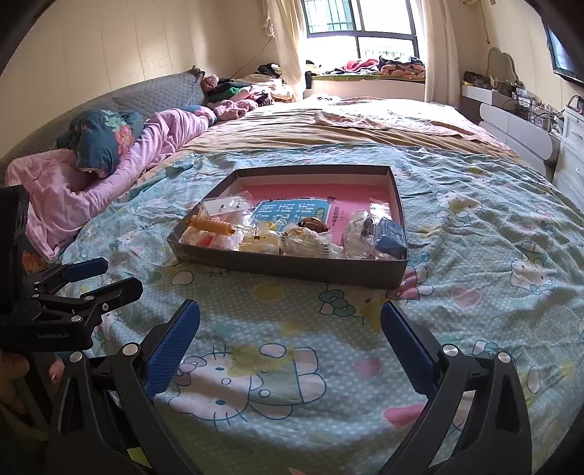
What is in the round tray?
The tray is rectangular, not round, and it holds clear plastic packets and other small items.
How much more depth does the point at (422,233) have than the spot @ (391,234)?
by 5.5 cm
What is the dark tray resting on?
The dark tray is resting on a bed with a cartoon-print cover.
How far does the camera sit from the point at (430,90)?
Approximately 173.7 cm.
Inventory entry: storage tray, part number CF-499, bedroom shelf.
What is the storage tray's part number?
The storage tray's part number is CF-499.
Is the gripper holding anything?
No, the gripper's jaws are open and don't appear to be holding anything.
